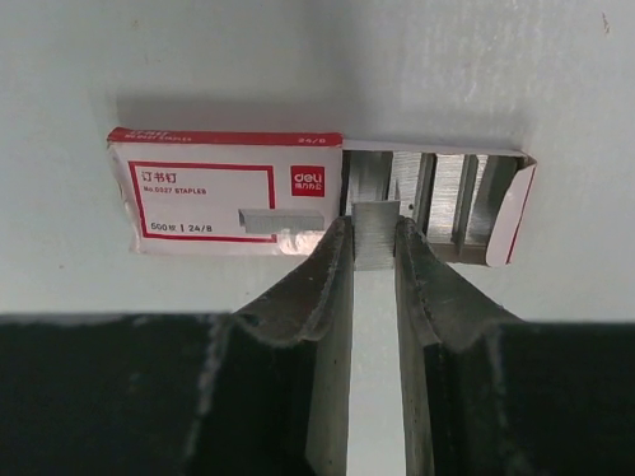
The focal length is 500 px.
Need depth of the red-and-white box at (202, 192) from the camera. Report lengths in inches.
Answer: 5.7
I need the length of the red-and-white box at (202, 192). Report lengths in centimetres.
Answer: 6.3
